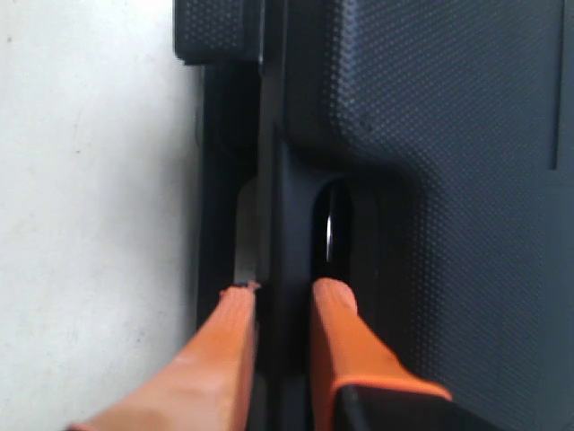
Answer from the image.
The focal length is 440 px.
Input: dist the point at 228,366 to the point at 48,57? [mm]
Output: Around 142 mm, point to point.
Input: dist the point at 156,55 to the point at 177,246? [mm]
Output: Around 79 mm, point to point.
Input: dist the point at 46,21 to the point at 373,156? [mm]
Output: Around 137 mm, point to point.
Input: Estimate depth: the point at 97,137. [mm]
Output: It's 172 mm away.
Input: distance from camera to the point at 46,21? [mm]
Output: I'd estimate 164 mm.
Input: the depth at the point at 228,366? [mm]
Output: Maybe 76 mm.
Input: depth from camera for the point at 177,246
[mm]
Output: 187 mm, roughly.
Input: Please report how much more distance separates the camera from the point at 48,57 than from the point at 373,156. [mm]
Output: It's 64 mm farther away.
